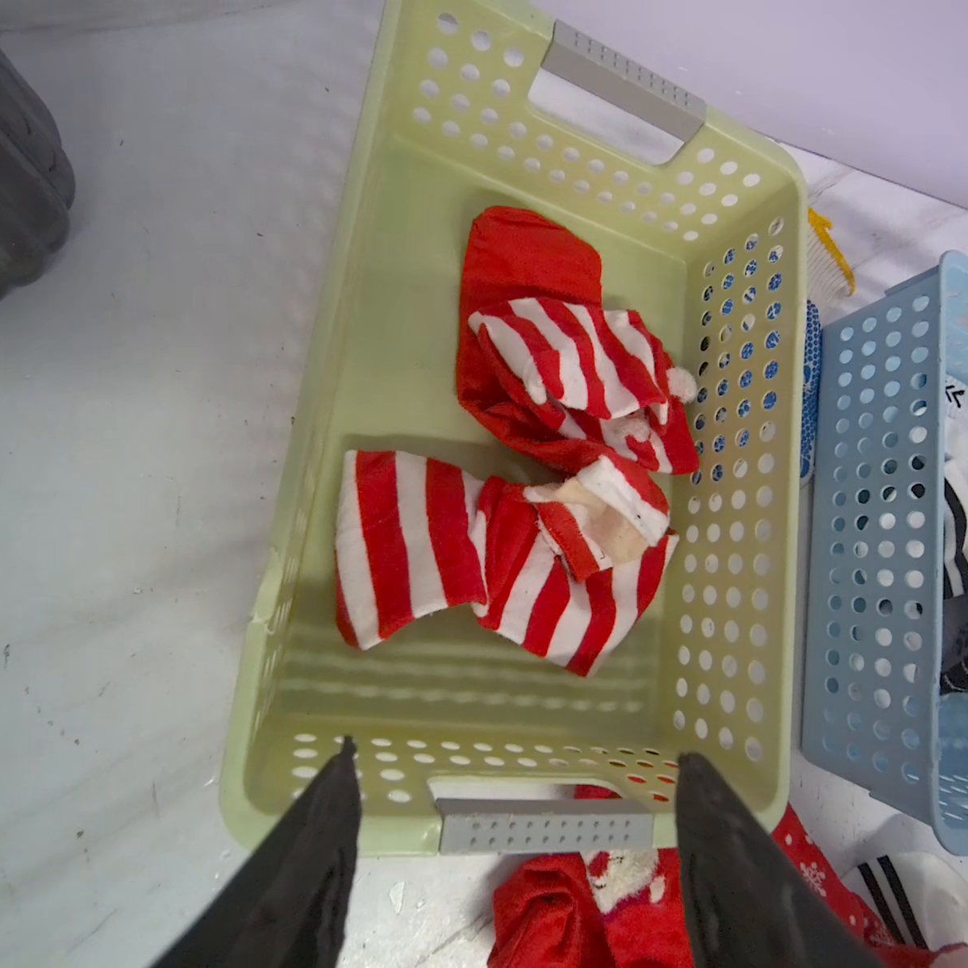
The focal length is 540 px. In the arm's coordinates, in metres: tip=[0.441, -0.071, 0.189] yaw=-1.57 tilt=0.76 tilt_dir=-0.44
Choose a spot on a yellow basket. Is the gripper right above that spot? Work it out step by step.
Yellow basket: pixel (300, 469)
Spot straight below the gripper: (386, 669)
Error right in the picture ≈ -0.041 m
Error up in the picture ≈ 0.066 m
Picture right, in the arm's axes = (cos(yaw), sin(yaw)) = (cos(-1.57), sin(-1.57)) = (0.001, -1.000)
Picture up, in the arm's axes = (-sin(yaw), cos(yaw)) = (1.000, 0.001)
Move = error right × picture right + error up × picture up = -0.041 × (0.001, -1.000) + 0.066 × (1.000, 0.001) = (0.066, 0.041) m
Goal = tip + move = (0.441, -0.071) + (0.066, 0.041) = (0.507, -0.030) m
Length of the move = √(0.066² + 0.041²) = 0.078 m
Lined up (within 0.02 m)? 0.078 ≥ 0.02, so no
